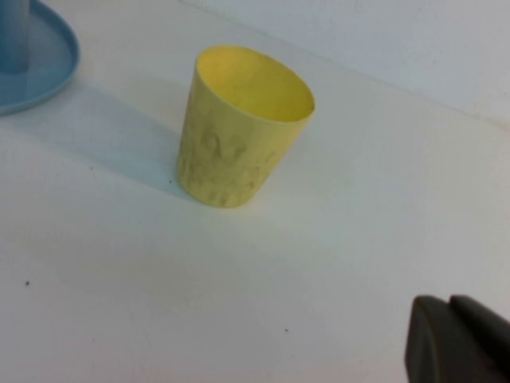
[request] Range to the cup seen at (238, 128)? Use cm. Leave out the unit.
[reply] 27.1
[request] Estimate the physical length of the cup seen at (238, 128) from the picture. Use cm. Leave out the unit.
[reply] 10.4
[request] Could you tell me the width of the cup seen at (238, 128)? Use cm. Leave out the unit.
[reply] 6.9
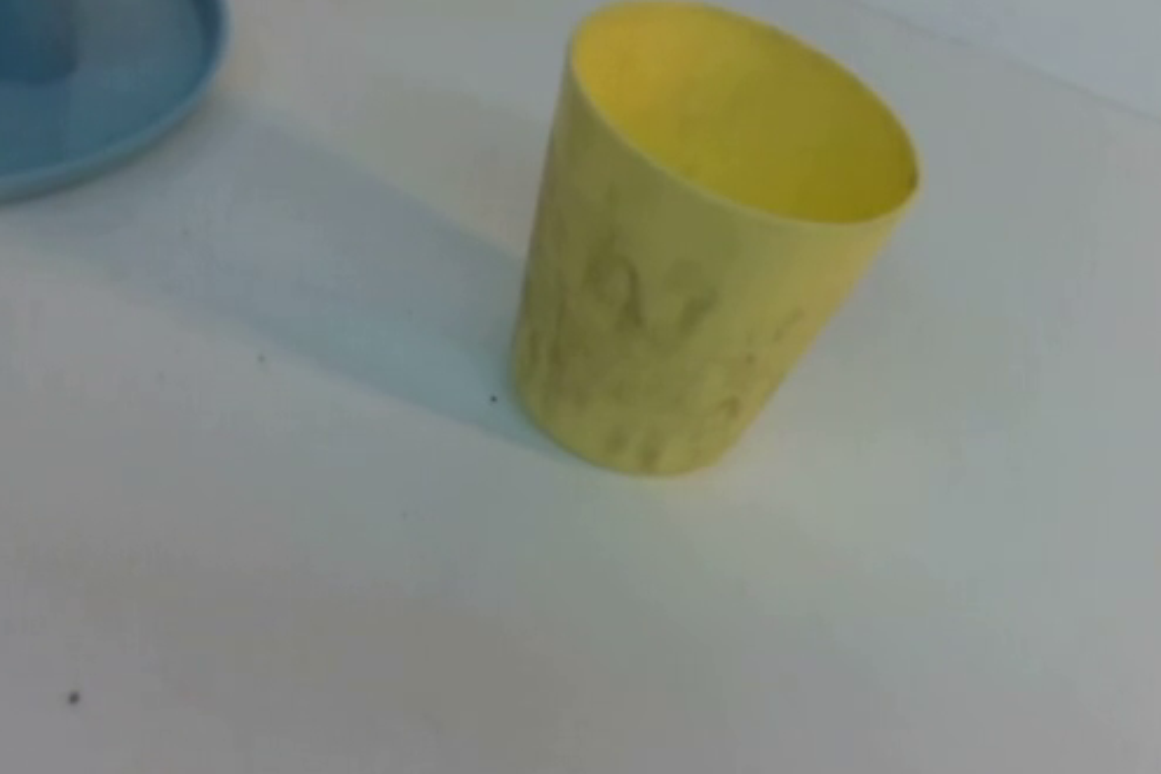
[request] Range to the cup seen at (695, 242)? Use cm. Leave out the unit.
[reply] 27.2
